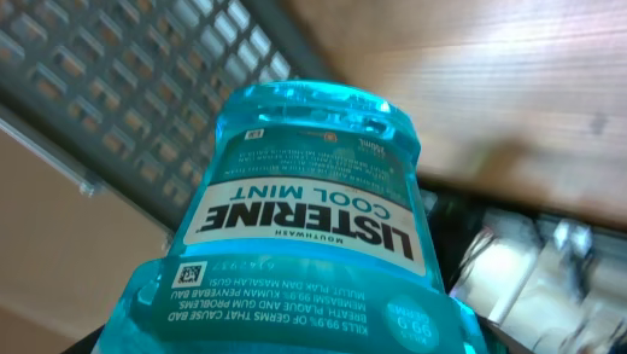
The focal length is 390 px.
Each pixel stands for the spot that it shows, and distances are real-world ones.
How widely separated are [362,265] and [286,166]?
0.035 meters

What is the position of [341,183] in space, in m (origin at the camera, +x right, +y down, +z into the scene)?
(0.007, 0.002, 0.100)

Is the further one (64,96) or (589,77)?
(64,96)

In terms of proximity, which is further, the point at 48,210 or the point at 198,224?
the point at 48,210

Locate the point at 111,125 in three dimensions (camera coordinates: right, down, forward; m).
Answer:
(-0.180, -0.046, 0.343)

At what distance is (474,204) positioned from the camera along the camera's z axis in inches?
19.06

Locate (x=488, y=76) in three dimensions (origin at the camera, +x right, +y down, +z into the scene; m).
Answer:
(0.148, -0.084, 0.334)

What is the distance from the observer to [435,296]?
0.074 m

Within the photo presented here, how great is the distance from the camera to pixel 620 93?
0.897ft

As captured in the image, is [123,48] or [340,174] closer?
[340,174]

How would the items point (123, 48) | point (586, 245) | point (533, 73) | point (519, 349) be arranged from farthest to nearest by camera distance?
point (586, 245)
point (123, 48)
point (533, 73)
point (519, 349)

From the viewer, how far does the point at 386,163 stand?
0.112m

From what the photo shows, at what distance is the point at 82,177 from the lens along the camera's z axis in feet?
1.062

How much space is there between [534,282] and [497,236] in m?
0.079

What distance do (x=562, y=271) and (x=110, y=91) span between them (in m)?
0.518

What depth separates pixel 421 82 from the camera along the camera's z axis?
397mm

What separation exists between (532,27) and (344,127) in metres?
0.227

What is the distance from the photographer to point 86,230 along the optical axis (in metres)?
0.790

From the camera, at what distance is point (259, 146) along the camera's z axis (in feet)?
0.369

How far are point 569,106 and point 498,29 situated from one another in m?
0.084

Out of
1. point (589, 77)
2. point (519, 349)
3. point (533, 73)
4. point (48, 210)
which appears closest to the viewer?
point (519, 349)

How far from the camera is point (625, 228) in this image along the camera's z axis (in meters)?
0.380

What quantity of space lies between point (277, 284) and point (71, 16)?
356mm
